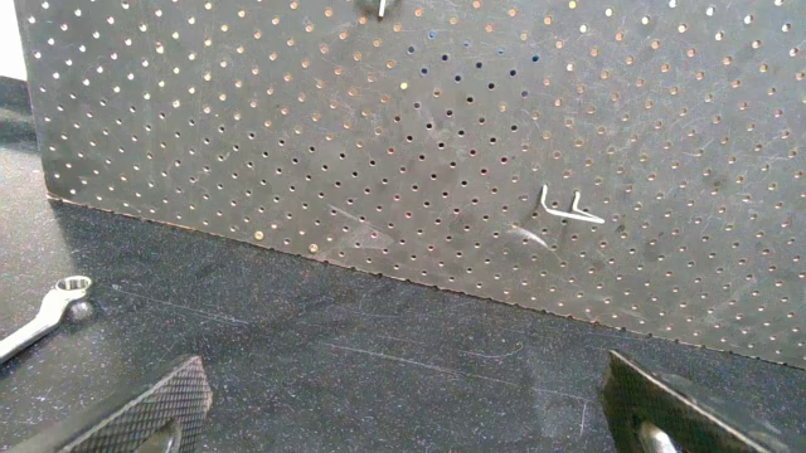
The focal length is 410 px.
Question: What distance lies between the hook @ 577,214 and the tips of the gripper?
Answer: My estimate: 0.291 meters.

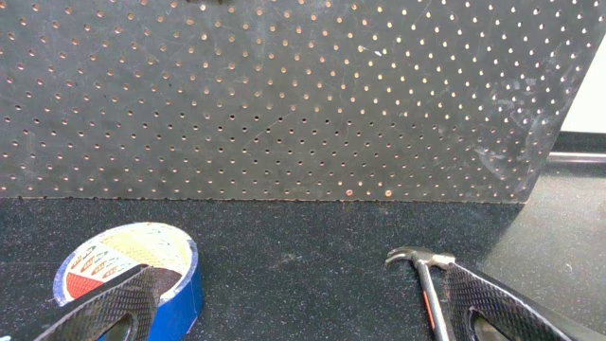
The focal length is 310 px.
Question: What distance lies between the tape roll and the tips of the gripper?
Answer: My estimate: 0.203 meters.

